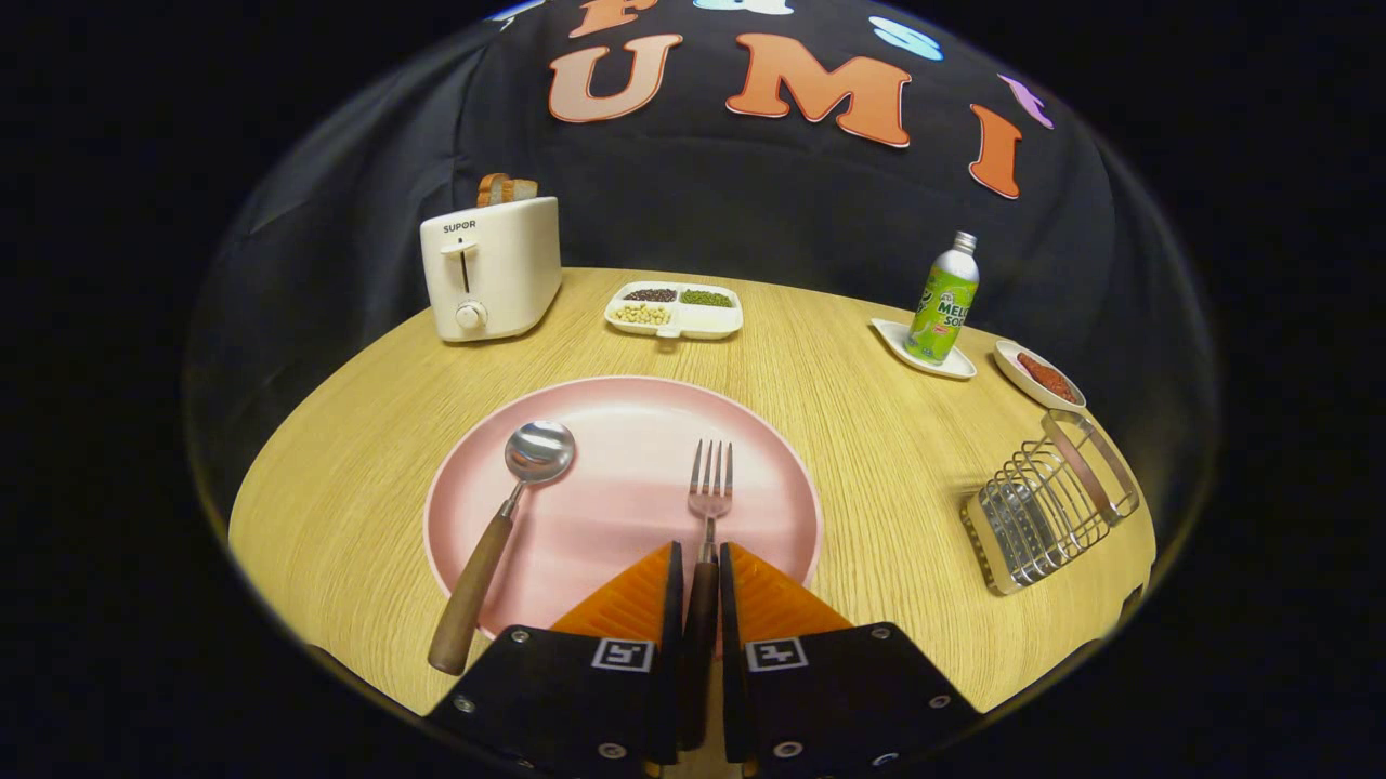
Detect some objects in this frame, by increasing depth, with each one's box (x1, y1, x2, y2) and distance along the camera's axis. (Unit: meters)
1. pink plate: [423, 377, 823, 638]; 0.194 m
2. spoon: [429, 420, 575, 675]; 0.203 m
3. bread slice: [478, 173, 509, 207]; 0.286 m
4. bread slice: [502, 180, 538, 202]; 0.290 m
5. white toaster: [420, 197, 562, 342]; 0.291 m
6. green bottle: [904, 232, 979, 365]; 0.330 m
7. white divided tray: [605, 281, 744, 340]; 0.390 m
8. white oval dish: [871, 318, 977, 381]; 0.391 m

